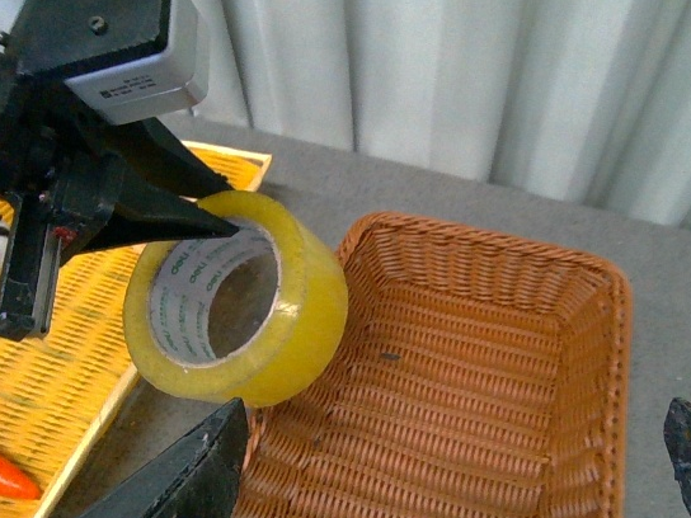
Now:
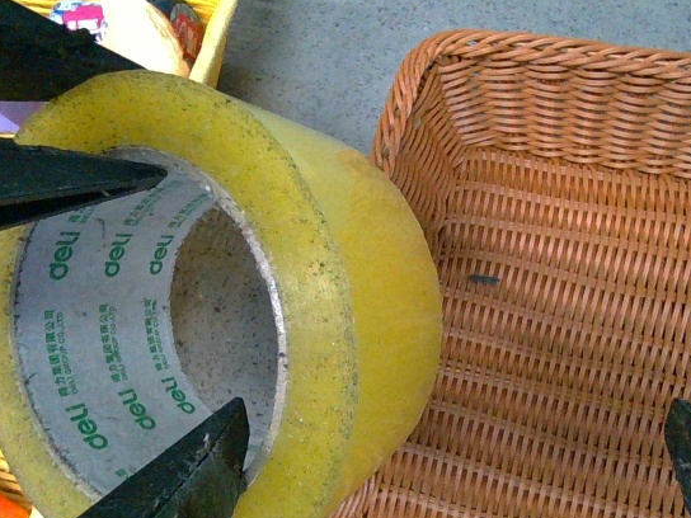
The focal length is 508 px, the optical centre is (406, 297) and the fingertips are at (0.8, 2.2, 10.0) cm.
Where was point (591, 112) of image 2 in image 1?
[463, 264]
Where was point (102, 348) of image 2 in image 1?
[178, 314]
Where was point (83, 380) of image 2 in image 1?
[169, 323]
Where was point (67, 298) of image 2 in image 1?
[173, 284]
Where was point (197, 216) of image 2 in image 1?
[236, 265]
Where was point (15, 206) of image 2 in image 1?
[179, 224]
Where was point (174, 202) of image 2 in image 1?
[230, 253]
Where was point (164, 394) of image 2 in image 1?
[202, 348]
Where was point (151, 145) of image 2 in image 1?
[240, 214]
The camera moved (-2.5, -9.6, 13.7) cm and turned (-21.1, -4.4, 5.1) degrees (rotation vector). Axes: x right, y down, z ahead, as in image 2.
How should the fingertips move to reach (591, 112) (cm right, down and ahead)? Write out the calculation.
Same point in image 1: (463, 264)
Lens distortion: small
Corrected for the turn = (463, 264) rotated by (21.1, 4.4, -5.1) degrees = (499, 53)
Parallax in x = 499 − 591 = -92 px
Pixels from centre = 499 − 406 = 93 px
Depth = (focal length × move right − pixels from centre × move ahead) ÷ parallax = (508 × (-2.5) − 93 × 13.7) ÷ (-92) = (-1270 − 1274.1) ÷ (-92) = -2544.1 ÷ (-92) = 27.7 cm
Right of the camera ≈ 10.2 cm
Down from the camera ≈ -10.2 cm
From the fingertips = (right, down, depth) − fingertips = (10.2, -10.2, 27.7) − (0.8, 2.2, 10.0) = (9.4, -12.4, 17.7) cm
Is that point where the fingertips would close? no
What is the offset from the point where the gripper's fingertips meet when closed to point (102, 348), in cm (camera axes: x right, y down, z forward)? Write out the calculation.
Same point in image 1: (178, 314)
Lens distortion: small
Corrected for the turn = (178, 314) rotated by (21.1, 4.4, -5.1) degrees = (208, 143)
Parallax in y = 143 − 348 = -205 px
Pixels from centre = 143 − 297 = -154 px
Depth = (focal length × move down − pixels from centre × move ahead) ÷ parallax = (508 × (-9.6) − (-154) × 13.7) ÷ (-205) = (-4876.8 − (-2109.8)) ÷ (-205) = -2767 ÷ (-205) = 13.5 cm
Right of the camera = (x − centre x) × depth ÷ focal length = (102 − 406) × 13.5 ÷ 508 = -8.1 cm
Down from the camera = (y − centre y) × depth ÷ focal length = (348 − 297) × 13.5 ÷ 508 = 1.4 cm
From the fingertips = (right, down, depth) − fingertips = (-8.1, 1.4, 13.5) − (0.8, 2.2, 10.0) = (-8.9, -0.8, 3.5) cm
Is that point where the fingertips would close? no
